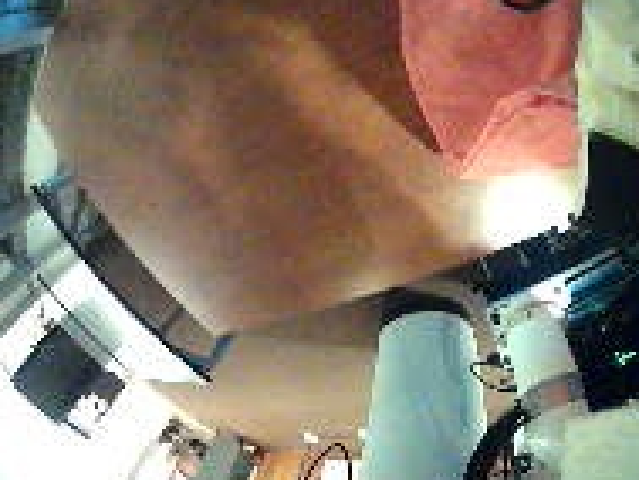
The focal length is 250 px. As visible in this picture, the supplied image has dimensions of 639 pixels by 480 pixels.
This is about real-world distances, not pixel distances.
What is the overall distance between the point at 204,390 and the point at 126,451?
392.0cm

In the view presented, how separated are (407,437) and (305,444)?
12.823 ft

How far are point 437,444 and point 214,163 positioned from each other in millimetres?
992

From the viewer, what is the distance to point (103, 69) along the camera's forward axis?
21.5 cm

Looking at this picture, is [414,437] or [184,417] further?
[184,417]

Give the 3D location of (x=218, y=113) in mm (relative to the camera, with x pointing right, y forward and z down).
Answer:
(-101, 228, -129)

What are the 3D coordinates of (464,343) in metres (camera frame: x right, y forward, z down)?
(0.657, 1.000, 0.457)

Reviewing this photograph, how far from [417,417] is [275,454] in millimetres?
5198

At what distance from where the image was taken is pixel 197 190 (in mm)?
285

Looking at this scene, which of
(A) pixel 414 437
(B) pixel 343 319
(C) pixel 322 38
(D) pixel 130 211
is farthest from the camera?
(B) pixel 343 319

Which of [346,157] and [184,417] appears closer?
[346,157]

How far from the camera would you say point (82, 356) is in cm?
314.3

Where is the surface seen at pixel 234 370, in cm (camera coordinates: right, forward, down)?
(-85.7, 232.7, 134.1)

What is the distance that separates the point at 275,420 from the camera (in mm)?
3013

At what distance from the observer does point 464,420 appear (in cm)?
70.4

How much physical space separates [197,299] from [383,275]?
319 mm

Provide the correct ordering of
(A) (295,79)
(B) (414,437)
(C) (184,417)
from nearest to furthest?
(A) (295,79) → (B) (414,437) → (C) (184,417)

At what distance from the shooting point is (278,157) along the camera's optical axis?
0.791 feet

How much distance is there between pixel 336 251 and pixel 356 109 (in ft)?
0.496

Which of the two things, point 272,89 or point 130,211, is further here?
point 130,211

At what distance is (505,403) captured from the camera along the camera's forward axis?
1688mm

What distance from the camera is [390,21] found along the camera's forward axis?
0.515 ft

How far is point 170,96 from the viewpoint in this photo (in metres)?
0.226
